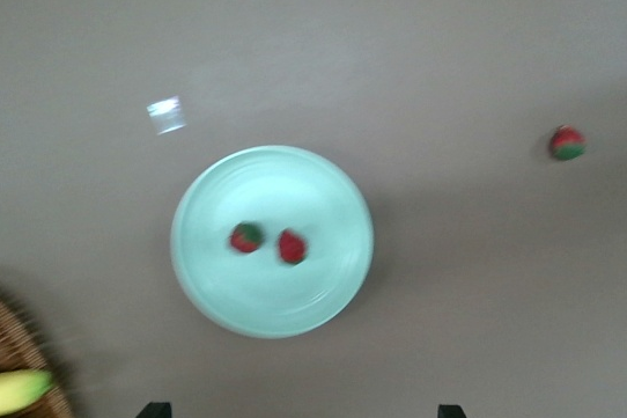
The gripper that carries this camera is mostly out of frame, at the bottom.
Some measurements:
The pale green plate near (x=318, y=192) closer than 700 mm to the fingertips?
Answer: Yes
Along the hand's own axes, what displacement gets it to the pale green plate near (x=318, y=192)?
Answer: 7 mm to the left, 88 mm up, 309 mm forward
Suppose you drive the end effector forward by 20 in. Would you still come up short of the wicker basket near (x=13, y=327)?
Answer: No
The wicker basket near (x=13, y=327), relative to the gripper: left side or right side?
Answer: Left
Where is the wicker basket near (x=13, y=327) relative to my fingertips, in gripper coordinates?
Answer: 306 mm to the left, 44 mm down, 269 mm forward
